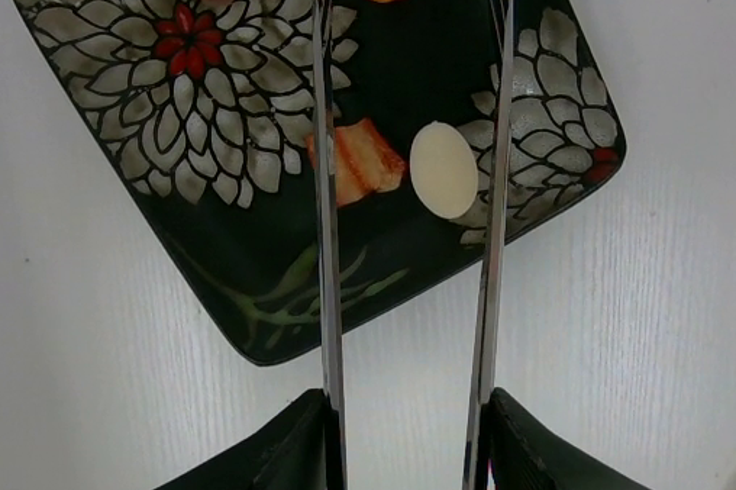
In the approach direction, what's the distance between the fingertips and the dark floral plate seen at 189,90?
0.153 m along the approach axis.

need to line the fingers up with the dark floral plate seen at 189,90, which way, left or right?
Looks like left.

